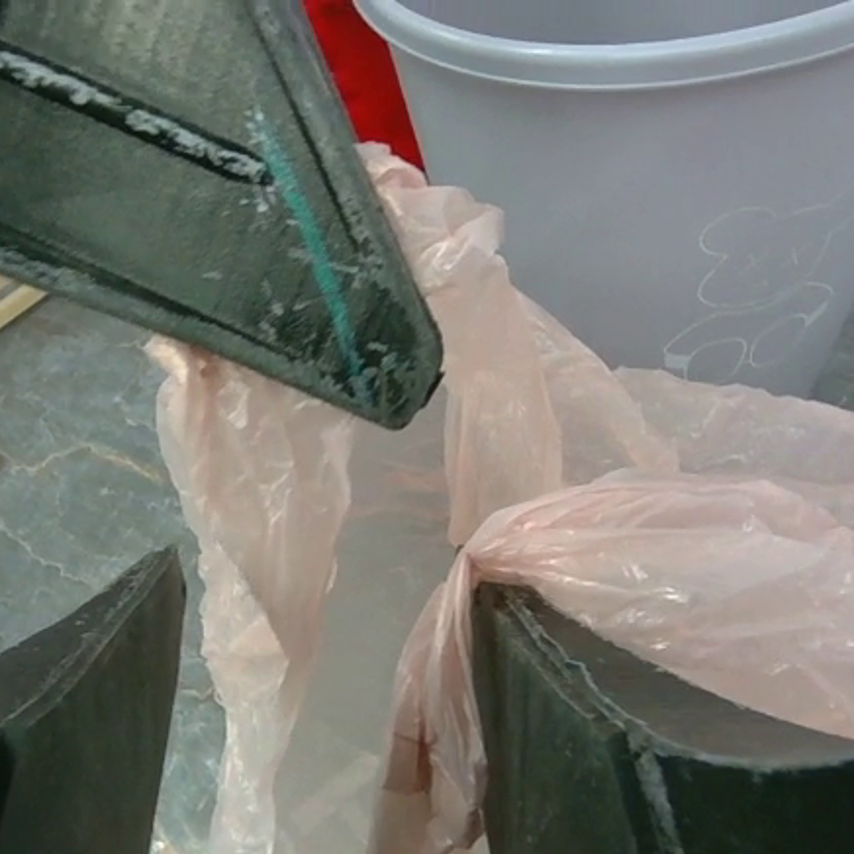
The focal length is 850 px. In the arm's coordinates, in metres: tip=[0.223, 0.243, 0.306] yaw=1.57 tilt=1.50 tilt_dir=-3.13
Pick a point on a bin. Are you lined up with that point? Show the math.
Bin: at (690, 136)
Going straight down, the gripper lands at: (315, 568)
Offset right in the image ≈ 0.108 m
Offset up in the image ≈ 0.167 m
Image right, in the arm's axes = (cos(yaw), sin(yaw)) = (cos(1.57), sin(1.57)) = (0.001, 1.000)
Image up, in the arm's axes = (-sin(yaw), cos(yaw)) = (-1.000, 0.001)
Move = offset right × image right + offset up × image up = 0.108 × (0.001, 1.000) + 0.167 × (-1.000, 0.001) = (-0.167, 0.108) m
Target = tip + move = (0.223, 0.243) + (-0.167, 0.108) = (0.056, 0.351) m
Distance to move = √((-0.167)² + 0.108²) = 0.199 m
Lined up (within 0.02 m)? 0.199 ≥ 0.02, so no
